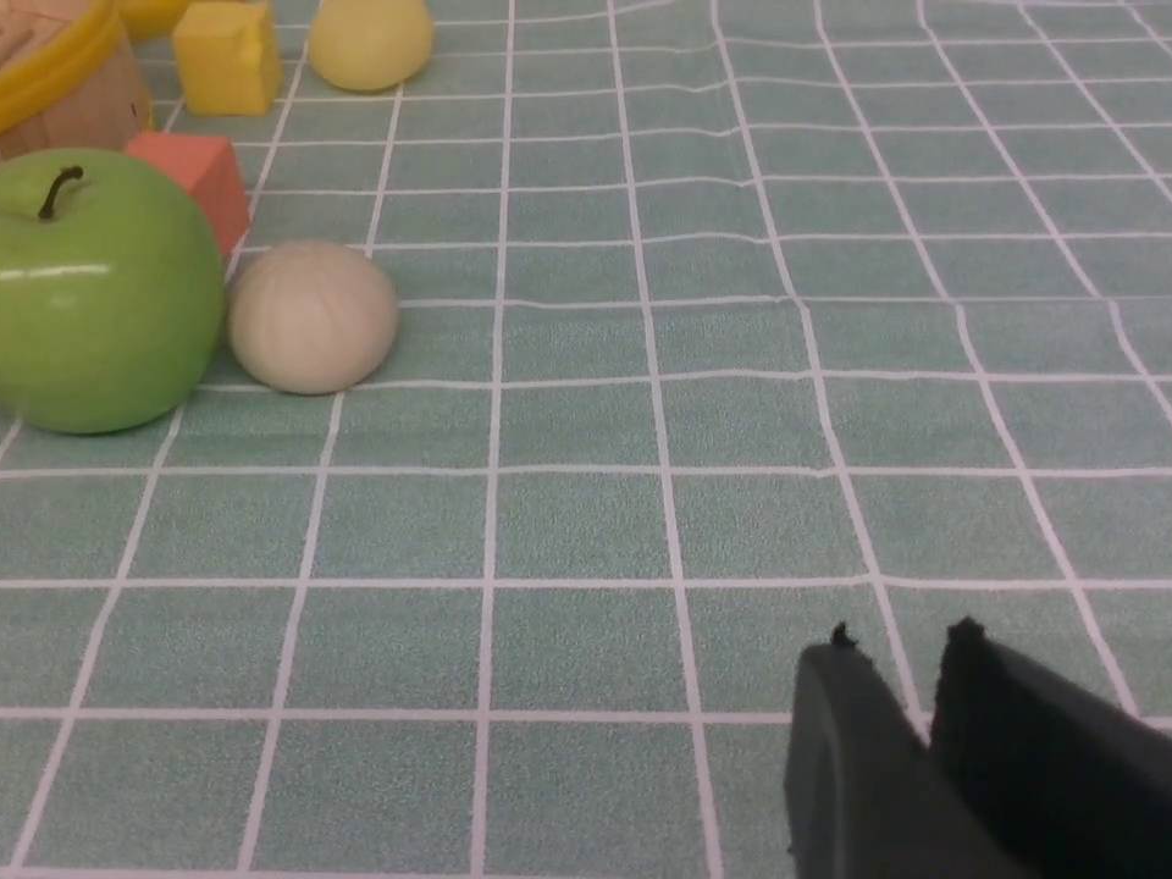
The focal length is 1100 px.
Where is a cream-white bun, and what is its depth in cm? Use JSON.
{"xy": [311, 318], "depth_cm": 33.0}
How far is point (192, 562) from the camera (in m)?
0.30
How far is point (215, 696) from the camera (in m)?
0.27
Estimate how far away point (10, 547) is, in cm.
31.2
